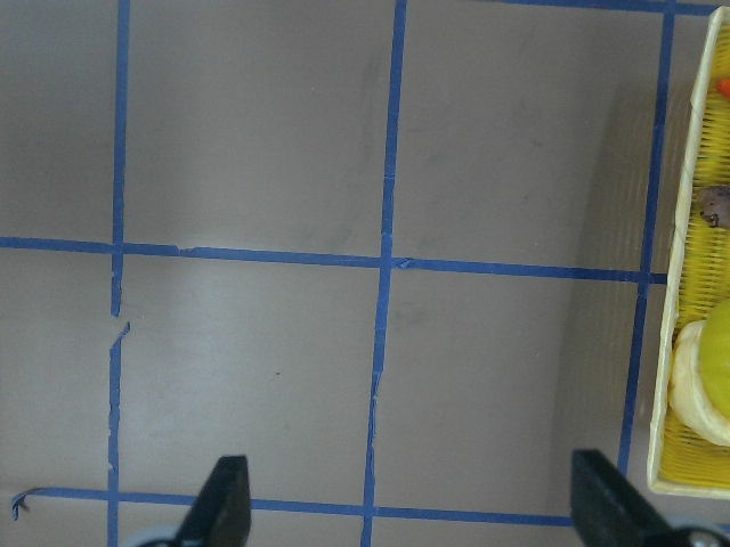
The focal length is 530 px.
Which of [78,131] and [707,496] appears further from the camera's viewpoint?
[78,131]

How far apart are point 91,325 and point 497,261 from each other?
1.247 ft

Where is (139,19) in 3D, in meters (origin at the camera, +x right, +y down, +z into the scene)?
(-0.200, -0.226, 0.467)

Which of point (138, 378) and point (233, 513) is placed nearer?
point (233, 513)

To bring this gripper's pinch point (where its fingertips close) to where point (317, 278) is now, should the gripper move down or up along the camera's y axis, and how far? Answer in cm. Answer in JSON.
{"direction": "up", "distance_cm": 5.5}

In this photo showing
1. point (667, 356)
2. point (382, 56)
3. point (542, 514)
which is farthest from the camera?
point (542, 514)

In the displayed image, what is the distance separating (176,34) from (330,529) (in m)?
0.48

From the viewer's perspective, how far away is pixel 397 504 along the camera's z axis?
0.51m

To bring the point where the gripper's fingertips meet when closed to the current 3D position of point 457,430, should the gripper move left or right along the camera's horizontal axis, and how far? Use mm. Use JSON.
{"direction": "right", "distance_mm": 74}

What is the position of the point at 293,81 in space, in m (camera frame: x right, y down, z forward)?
(-0.065, -0.173, 0.471)

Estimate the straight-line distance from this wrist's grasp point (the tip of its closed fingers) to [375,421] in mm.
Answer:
348

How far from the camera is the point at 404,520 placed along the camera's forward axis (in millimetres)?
508

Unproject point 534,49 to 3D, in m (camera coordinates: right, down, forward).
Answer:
(0.149, -0.200, 0.468)

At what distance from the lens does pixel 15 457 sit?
502 millimetres

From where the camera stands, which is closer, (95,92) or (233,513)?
(233,513)

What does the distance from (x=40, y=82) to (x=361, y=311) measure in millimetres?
354

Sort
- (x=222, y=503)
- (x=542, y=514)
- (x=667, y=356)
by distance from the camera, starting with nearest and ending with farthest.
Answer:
(x=222, y=503), (x=667, y=356), (x=542, y=514)

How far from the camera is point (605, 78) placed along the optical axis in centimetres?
47.0

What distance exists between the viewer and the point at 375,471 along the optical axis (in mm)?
503

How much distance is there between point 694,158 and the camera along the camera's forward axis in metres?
0.41

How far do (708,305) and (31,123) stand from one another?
0.63m

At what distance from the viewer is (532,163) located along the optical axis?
47.7 centimetres

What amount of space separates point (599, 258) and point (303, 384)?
296 mm

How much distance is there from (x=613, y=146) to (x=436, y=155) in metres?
0.16

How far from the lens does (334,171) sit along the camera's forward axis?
47.8cm

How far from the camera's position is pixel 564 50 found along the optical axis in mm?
468

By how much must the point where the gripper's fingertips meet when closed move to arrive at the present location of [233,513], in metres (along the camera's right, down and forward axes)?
(-0.045, 0.000, -0.031)
